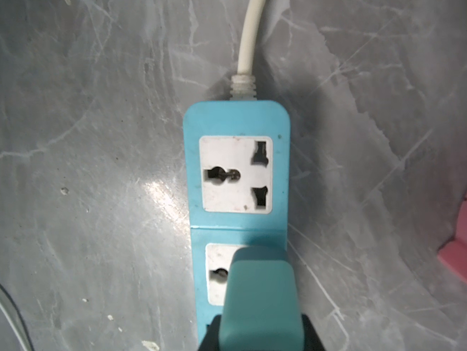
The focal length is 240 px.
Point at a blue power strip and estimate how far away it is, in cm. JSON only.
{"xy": [254, 118], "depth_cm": 10.1}
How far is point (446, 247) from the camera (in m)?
0.134
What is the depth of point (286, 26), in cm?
12.0
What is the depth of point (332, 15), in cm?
11.7
